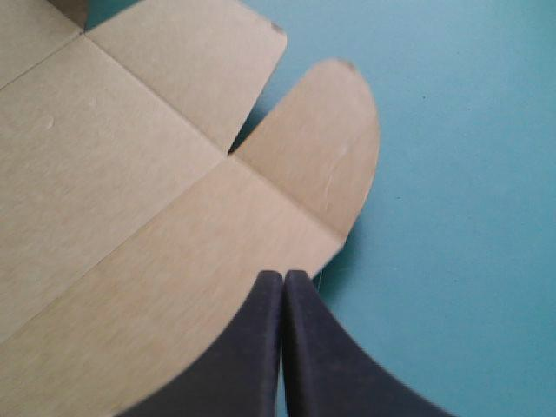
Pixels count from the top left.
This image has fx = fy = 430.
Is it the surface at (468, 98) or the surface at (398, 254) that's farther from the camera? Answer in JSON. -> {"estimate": "surface at (468, 98)"}
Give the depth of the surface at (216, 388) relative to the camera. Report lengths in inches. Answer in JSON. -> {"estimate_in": 2.6}
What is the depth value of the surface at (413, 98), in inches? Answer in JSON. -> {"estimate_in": 13.4}
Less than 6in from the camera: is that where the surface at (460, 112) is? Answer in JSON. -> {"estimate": false}
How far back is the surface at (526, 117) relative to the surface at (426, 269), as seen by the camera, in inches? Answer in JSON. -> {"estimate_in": 2.6}
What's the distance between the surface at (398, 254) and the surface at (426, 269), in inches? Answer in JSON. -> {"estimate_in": 0.7}
